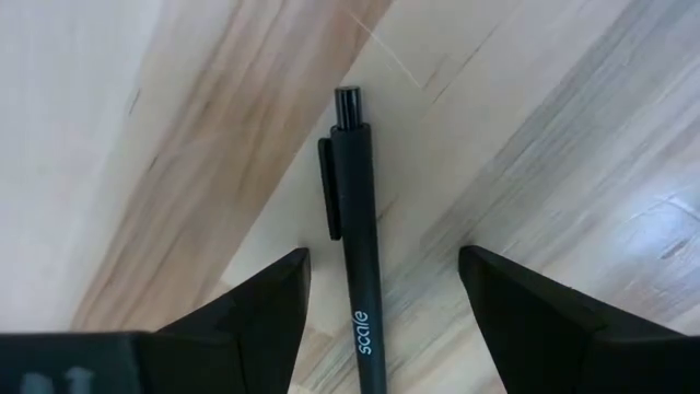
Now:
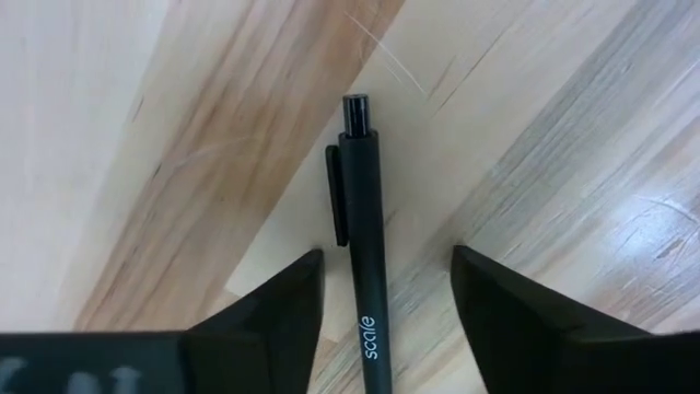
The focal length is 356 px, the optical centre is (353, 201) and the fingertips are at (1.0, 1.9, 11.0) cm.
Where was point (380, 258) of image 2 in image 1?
[374, 253]
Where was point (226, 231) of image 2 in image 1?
[222, 222]
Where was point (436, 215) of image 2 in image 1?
[434, 209]
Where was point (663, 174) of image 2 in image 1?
[667, 172]
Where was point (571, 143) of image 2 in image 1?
[571, 138]
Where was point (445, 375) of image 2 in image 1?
[443, 373]
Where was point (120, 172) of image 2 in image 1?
[116, 162]
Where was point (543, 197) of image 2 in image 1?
[542, 193]
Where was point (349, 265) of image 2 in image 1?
[343, 258]
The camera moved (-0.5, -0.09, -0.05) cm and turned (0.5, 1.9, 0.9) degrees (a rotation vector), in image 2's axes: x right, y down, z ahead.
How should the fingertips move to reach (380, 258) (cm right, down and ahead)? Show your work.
In image 1: (374, 253)
Lens distortion: small
Corrected for the turn = (374, 253) rotated by (-0.5, -1.9, -0.9) degrees = (363, 256)
Parallax in x = 363 - 380 = -17 px
Pixels from centre = 363 - 353 = 10 px
Depth = (focal length · move right - pixels from centre · move ahead) / parallax = (356 · (-0.5) - 10 · (-0.05)) / (-17) = (-178 - (-0.5)) / (-17) = -177.5 / (-17) = 10.4 cm
Right of the camera = (x - centre x) · depth / focal length = (380 - 353) · 10.4 / 356 = 0.8 cm
Down from the camera = (y - centre y) · depth / focal length = (258 - 201) · 10.4 / 356 = 1.7 cm
From the fingertips = (right, down, depth) - fingertips = (0.8, 1.7, 10.4) - (1.0, 1.9, 11.0) = (-0.2, -0.2, -0.6) cm
Between the fingers? yes
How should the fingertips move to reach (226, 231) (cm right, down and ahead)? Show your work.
In image 1: (222, 222)
Lens distortion: small
Corrected for the turn = (222, 222) rotated by (-0.5, -1.9, -0.9) degrees = (209, 228)
Parallax in x = 209 - 226 = -17 px
Pixels from centre = 209 - 353 = -144 px
Depth = (focal length · move right - pixels from centre · move ahead) / parallax = (356 · (-0.5) - (-144) · (-0.05)) / (-17) = (-178 - 7.2) / (-17) = -185.2 / (-17) = 10.9 cm
Right of the camera = (x - centre x) · depth / focal length = (226 - 353) · 10.9 / 356 = -3.9 cm
Down from the camera = (y - centre y) · depth / focal length = (231 - 201) · 10.9 / 356 = 0.9 cm
From the fingertips = (right, down, depth) - fingertips = (-3.9, 0.9, 10.9) - (1.0, 1.9, 11.0) = (-4.9, -1.0, -0.1) cm
Between the fingers? maybe
